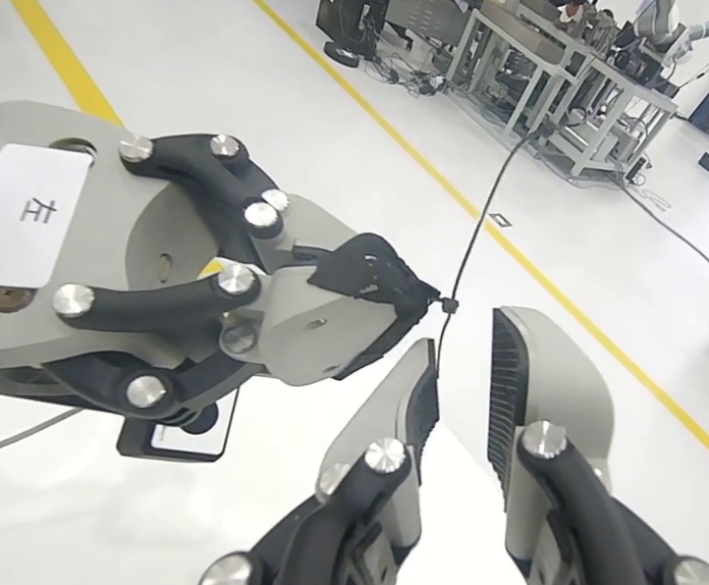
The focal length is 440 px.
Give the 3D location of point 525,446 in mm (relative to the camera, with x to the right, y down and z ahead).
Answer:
(33, 29, 76)

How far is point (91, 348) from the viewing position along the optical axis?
12.3 centimetres

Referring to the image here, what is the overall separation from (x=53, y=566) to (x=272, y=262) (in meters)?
0.291

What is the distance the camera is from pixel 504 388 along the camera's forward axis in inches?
3.93

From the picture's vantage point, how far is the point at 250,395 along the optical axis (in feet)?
1.434

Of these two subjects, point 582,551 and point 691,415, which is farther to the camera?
point 691,415

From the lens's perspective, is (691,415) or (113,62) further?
(113,62)

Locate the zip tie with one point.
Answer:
(450, 305)

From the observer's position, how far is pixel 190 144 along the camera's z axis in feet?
0.474

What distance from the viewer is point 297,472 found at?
38.9 cm

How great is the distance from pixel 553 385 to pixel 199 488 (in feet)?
1.122

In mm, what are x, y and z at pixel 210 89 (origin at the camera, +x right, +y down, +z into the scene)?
(-624, -940, 2441)

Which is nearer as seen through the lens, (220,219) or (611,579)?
(611,579)

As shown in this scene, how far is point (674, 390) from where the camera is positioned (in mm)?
1796

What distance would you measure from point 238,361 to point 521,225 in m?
2.672

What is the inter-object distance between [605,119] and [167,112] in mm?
3031

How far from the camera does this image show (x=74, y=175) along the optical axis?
5.48 inches

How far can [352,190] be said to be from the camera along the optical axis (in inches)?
86.58
